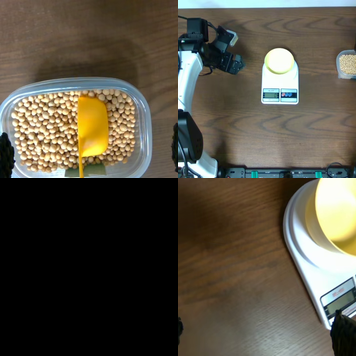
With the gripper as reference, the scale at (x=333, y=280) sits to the right.
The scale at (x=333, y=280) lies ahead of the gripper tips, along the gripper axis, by 0.142 meters.
